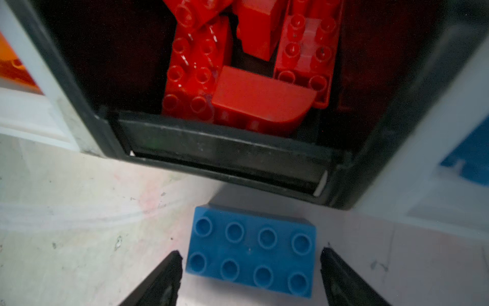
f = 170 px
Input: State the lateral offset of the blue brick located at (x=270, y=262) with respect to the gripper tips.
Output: 1.1 cm right
